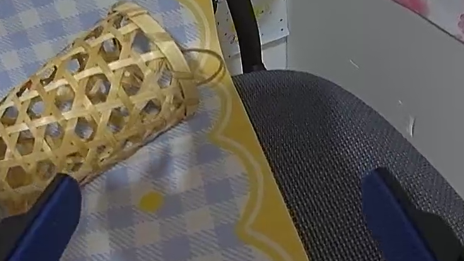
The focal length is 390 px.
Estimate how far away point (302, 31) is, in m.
0.67
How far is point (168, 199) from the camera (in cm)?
21.8
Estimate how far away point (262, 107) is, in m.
0.26
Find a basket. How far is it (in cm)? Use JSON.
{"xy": [88, 109], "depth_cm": 19.8}
